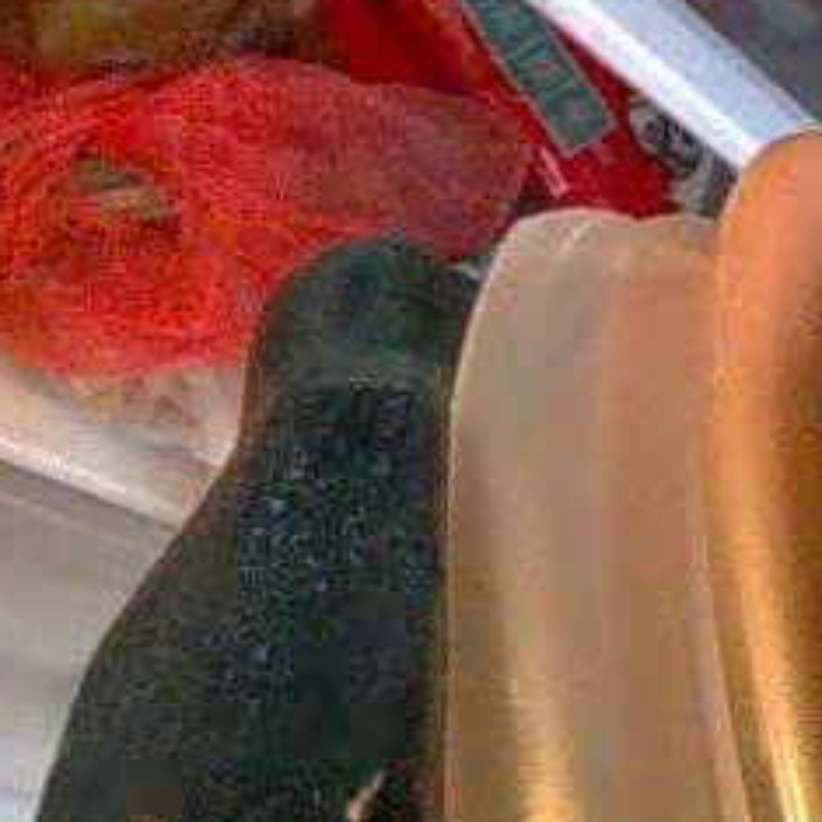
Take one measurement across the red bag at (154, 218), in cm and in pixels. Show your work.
Physical size ≈ 7.8 cm
Opposite edges: (138, 373), (169, 77)
Apparent size = sqrt((169 - 138)^2 + (373 - 77)^2) = 298 px
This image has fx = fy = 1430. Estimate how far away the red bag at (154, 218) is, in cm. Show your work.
Distance from the camera = focal length * physical size / apparent size = 1430 * 7.8 / 298 = 37.4 cm
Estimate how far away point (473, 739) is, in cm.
7.1
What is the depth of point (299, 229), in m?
0.371
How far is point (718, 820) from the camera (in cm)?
6.5
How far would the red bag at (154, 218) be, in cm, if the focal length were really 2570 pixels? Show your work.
Distance from the camera = focal length * physical size / apparent size = 2570 * 7.8 / 298 = 67.3 cm
